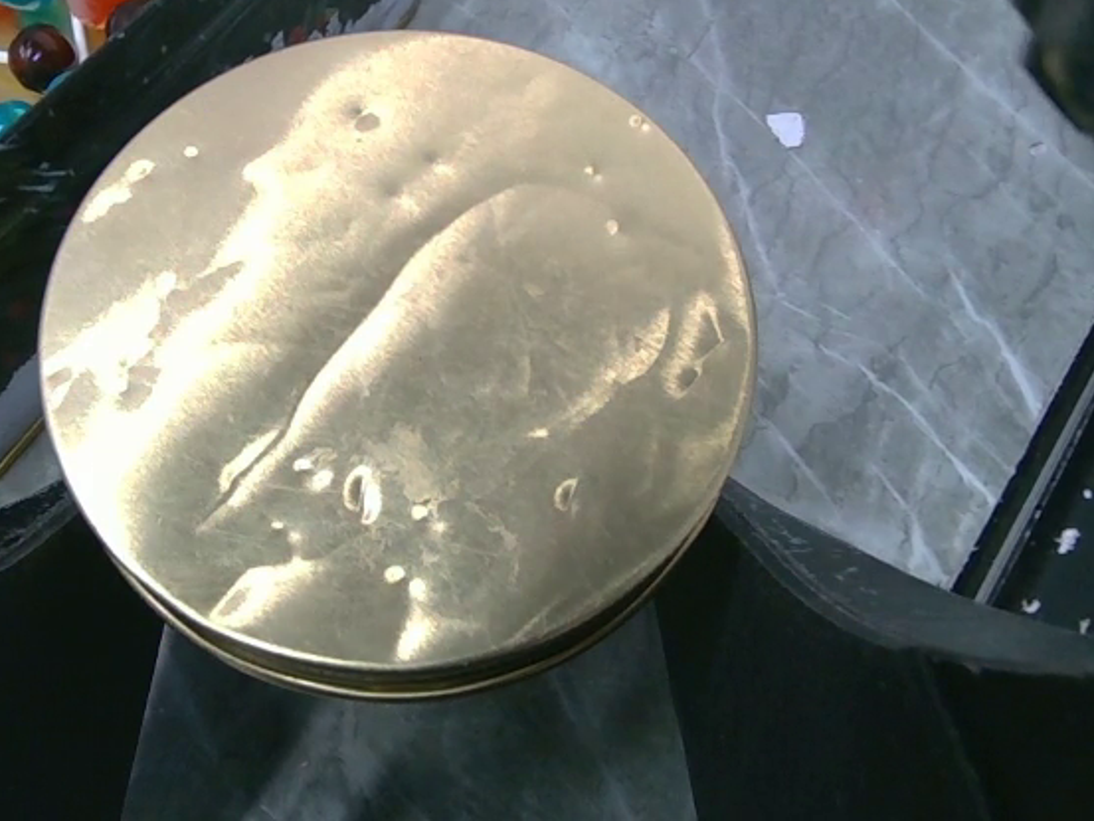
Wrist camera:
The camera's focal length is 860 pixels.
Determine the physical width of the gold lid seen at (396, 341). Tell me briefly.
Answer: Edge to edge, the gold lid seen at (396, 341) spans 7.8 cm.
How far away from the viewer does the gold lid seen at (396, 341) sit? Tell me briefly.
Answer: In this image, the depth of the gold lid seen at (396, 341) is roughly 9.5 cm.
